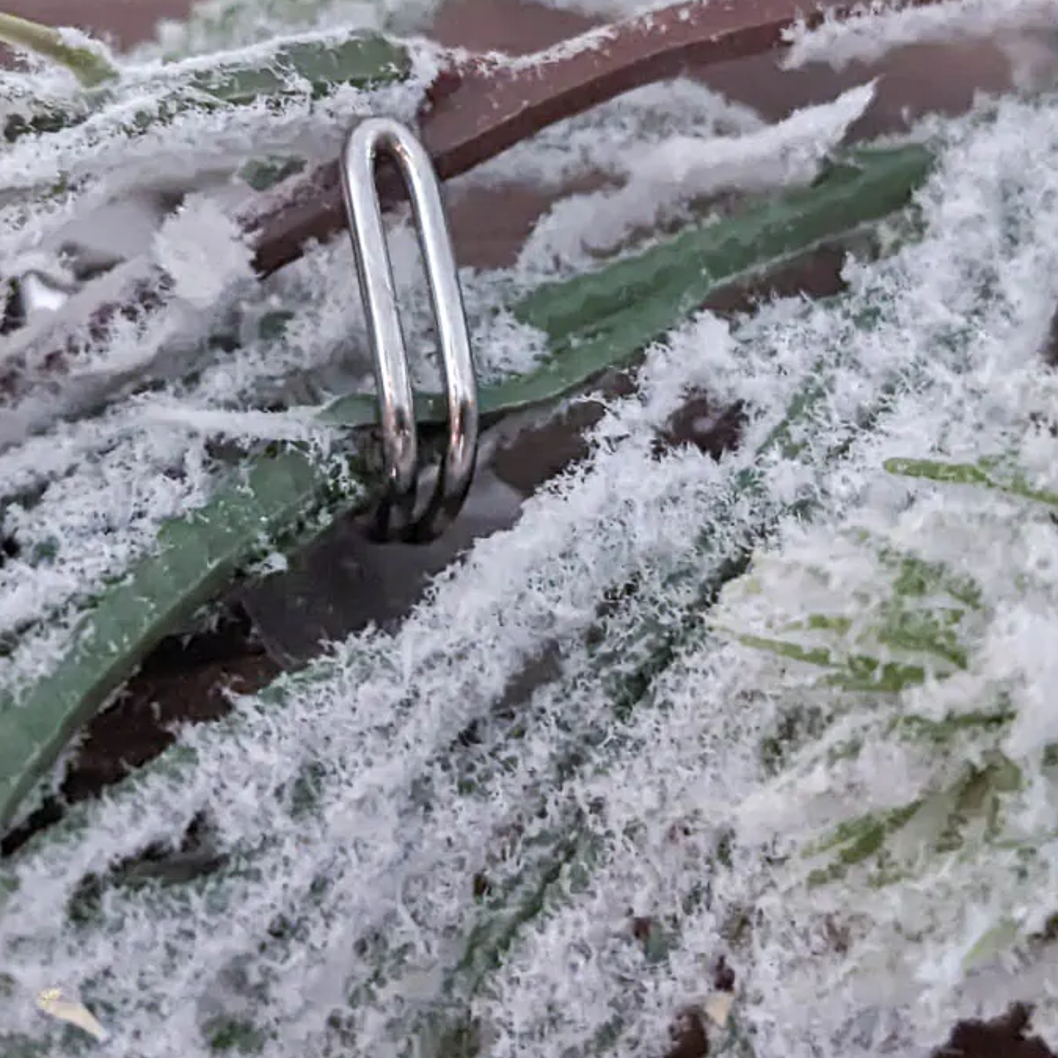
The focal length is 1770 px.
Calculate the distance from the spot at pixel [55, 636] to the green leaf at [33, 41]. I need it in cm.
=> 3.0 cm
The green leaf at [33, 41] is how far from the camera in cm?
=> 8.9 cm
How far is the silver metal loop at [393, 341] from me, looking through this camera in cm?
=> 8.9 cm
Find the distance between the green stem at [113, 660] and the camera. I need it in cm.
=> 8.3 cm
